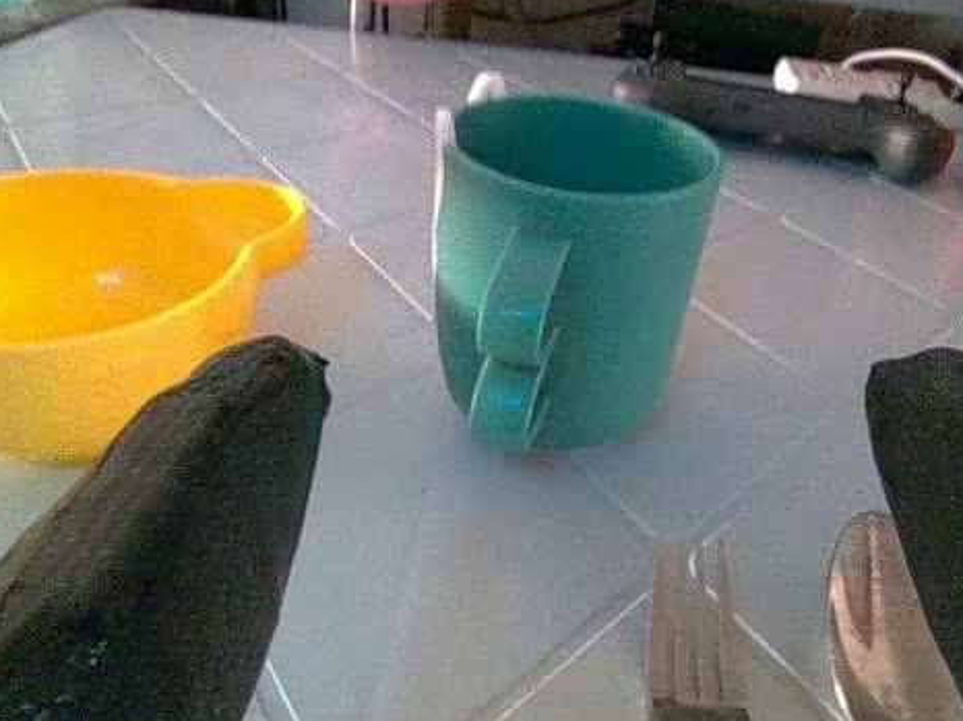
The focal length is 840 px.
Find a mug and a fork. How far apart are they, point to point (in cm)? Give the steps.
Mug: at (575, 265), depth ≈ 19.8 cm
Fork: at (697, 678), depth ≈ 18.4 cm
Offset in the image plane ≈ 9.6 cm
Depth offset = 19.8 − 18.4 = 1.4 cm
Distance = √(offset in the image plane² + depth offset²) = √(9.6² + 1.4²) = 9.7 cm
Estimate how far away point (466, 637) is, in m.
0.19
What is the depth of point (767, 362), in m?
0.30
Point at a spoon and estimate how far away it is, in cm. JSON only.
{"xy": [893, 664], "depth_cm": 18.0}
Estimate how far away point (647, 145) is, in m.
0.25
